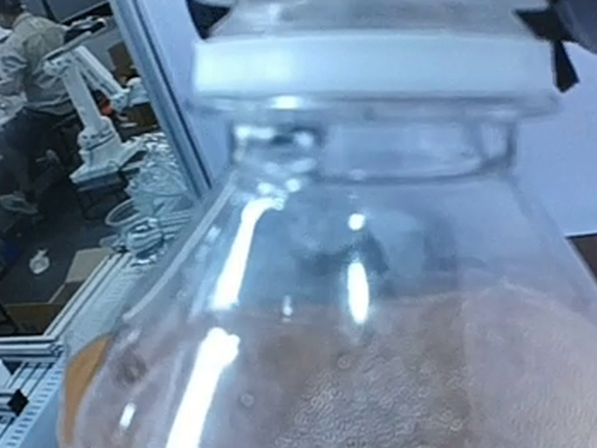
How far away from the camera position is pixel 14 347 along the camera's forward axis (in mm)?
828

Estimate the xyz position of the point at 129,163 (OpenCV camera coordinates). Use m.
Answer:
(-0.408, -0.149, 1.362)

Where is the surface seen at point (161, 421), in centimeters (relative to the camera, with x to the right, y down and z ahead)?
(-1.5, 2.1, 6.0)

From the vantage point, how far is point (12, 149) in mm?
3476

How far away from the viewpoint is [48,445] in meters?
0.63

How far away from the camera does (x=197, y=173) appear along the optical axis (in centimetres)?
82.2

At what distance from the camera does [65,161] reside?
3484 mm

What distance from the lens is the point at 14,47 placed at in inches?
118.55

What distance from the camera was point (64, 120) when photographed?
129.40 inches

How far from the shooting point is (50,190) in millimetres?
3667

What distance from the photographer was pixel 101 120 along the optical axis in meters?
1.37

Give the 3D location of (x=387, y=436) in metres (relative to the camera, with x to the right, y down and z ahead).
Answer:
(0.009, 0.021, 0.055)
